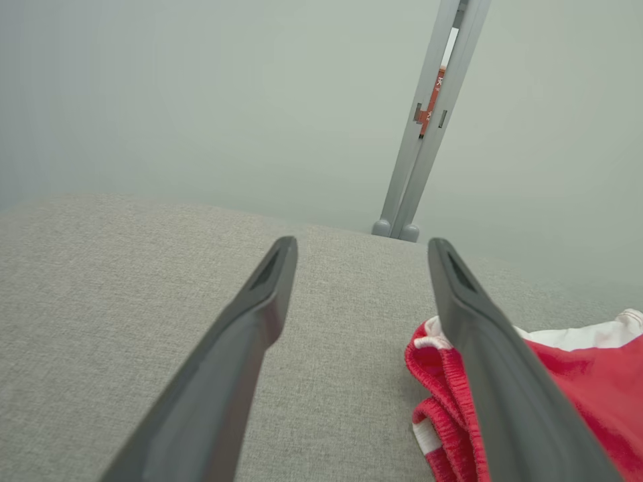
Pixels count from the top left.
Tell me the distance from the camera to the point at [446, 376].
196 millimeters
Need depth of the point at [149, 80] from the camera.
622 millimeters
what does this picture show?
a gripper's two grey fingers reach over a grey textured surface with a folded red and white cloth on the right, and a metal post stands against a pale wall behind.
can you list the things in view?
gripper fingers, red and white cloth, grey surface, metal post, pale wall
